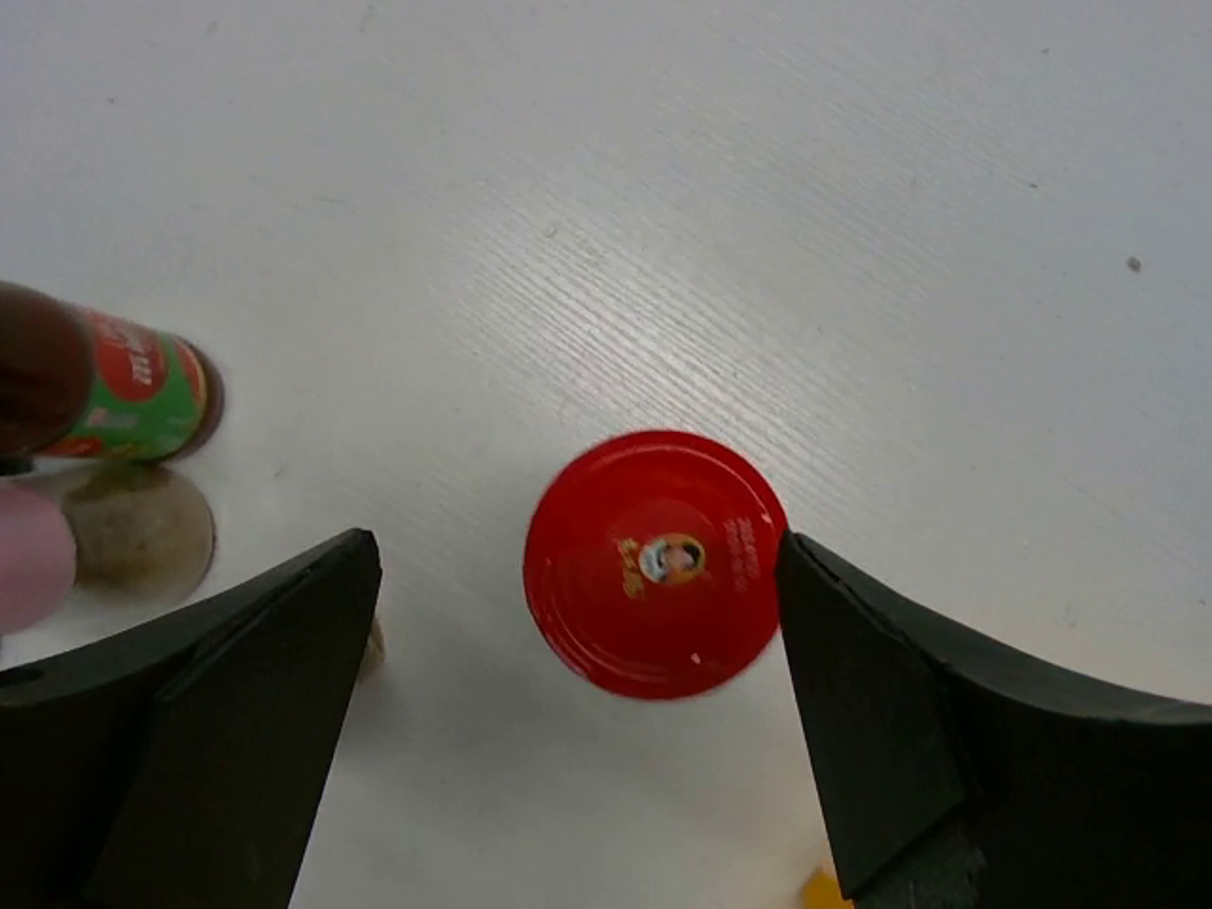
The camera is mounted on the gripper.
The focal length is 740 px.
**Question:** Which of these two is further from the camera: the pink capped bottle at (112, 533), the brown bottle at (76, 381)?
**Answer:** the pink capped bottle

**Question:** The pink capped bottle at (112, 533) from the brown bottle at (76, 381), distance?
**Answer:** 6.9 centimetres

